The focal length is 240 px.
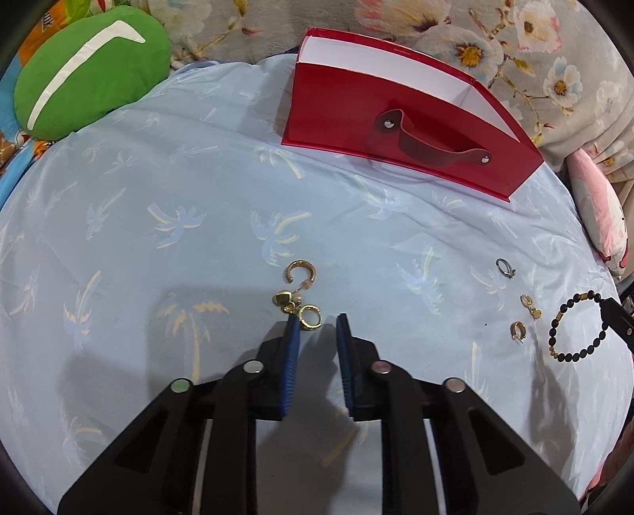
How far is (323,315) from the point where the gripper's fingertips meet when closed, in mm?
6

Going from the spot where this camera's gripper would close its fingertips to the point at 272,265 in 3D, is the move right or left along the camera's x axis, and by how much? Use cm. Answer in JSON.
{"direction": "left", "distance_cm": 2.7}

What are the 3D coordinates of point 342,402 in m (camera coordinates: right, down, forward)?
(0.013, 0.074, 0.109)

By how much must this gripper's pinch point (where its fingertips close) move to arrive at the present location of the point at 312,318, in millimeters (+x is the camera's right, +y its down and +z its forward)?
(-3, -1, 2)

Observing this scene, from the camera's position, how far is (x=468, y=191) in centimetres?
24.8

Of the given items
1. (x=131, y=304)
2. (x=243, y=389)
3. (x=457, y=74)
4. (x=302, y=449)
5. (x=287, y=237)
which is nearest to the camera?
(x=243, y=389)

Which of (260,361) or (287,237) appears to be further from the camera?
(287,237)

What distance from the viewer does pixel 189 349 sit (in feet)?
0.359

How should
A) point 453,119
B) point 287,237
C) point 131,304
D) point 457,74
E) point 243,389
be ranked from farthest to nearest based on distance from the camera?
point 457,74, point 453,119, point 287,237, point 131,304, point 243,389

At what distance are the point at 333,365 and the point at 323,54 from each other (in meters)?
0.445

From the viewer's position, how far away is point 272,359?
8.1 cm

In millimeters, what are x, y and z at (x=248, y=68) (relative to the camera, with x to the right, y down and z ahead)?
(-122, -335, 326)

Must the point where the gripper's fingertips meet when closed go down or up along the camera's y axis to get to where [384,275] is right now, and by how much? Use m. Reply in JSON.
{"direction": "up", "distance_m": 0.023}

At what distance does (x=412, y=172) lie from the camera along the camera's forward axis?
9.48 inches

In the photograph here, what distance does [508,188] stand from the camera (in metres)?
0.254

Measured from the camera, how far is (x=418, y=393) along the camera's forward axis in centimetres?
6.4

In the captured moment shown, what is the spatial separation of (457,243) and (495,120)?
0.290m

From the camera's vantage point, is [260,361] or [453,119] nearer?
[260,361]

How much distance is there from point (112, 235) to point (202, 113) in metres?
0.205

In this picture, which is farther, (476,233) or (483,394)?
(476,233)

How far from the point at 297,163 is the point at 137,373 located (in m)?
0.203

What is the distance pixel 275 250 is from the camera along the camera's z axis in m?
0.154

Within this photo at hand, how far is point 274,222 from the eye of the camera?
0.545 ft

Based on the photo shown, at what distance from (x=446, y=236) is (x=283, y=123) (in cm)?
21.6

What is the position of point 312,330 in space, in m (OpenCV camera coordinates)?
(-0.002, 0.040, 0.129)

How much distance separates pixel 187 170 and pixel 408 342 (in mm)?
217

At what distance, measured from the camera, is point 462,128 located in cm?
19.2
